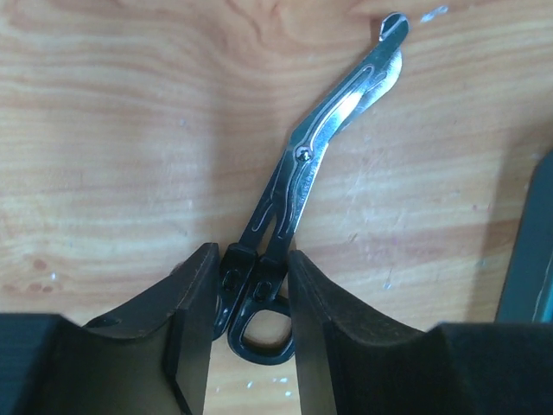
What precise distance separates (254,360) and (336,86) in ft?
0.386

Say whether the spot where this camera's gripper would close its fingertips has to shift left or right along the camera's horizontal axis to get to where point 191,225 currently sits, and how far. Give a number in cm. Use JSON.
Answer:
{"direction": "left", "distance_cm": 2.4}

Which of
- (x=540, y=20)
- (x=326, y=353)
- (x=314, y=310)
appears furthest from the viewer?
(x=540, y=20)

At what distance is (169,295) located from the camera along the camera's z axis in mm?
93

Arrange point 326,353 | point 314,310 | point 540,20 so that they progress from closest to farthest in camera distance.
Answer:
point 326,353 < point 314,310 < point 540,20

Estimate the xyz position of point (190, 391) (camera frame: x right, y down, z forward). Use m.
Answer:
(-0.020, 0.042, 0.083)

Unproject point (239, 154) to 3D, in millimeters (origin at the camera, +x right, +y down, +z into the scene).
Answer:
(-14, -20, 141)

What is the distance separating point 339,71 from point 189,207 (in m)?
0.075

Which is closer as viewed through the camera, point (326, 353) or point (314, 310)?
point (326, 353)

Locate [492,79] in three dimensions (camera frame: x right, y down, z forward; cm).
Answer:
(7.7, -4.6, 13.8)

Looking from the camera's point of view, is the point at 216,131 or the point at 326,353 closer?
the point at 326,353

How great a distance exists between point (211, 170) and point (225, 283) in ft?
0.150

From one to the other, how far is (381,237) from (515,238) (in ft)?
0.176

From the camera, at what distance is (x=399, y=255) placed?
0.154 metres

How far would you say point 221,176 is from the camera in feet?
0.470

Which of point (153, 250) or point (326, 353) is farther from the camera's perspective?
point (153, 250)

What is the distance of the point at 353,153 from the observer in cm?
14.3

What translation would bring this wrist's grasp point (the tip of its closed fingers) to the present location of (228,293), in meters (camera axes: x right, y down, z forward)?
(-0.010, 0.015, 0.002)

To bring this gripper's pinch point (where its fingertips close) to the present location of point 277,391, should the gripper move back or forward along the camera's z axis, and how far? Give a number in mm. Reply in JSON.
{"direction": "forward", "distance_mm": 21}

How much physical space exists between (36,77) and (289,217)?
0.353ft

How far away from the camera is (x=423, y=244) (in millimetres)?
153

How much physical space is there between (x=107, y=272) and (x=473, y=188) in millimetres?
151

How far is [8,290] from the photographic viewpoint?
0.152 meters

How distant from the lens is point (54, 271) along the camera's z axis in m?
0.151

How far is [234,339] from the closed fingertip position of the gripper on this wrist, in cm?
3.8

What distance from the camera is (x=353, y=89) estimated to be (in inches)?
5.33

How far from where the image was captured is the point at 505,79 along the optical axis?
0.138m
